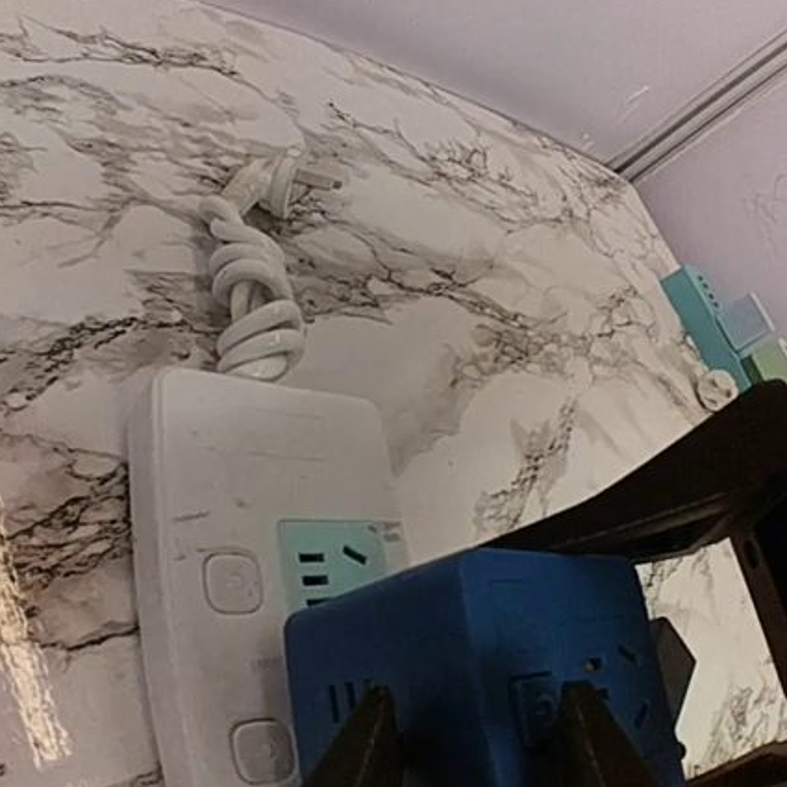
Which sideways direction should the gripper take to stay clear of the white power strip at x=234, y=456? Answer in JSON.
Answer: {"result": "right"}
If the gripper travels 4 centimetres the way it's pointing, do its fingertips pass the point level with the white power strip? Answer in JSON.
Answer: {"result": false}
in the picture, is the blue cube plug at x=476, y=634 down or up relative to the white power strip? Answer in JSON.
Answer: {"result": "down"}
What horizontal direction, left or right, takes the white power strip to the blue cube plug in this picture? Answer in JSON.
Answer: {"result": "right"}
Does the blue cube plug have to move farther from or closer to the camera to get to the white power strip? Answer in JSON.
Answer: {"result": "farther"}
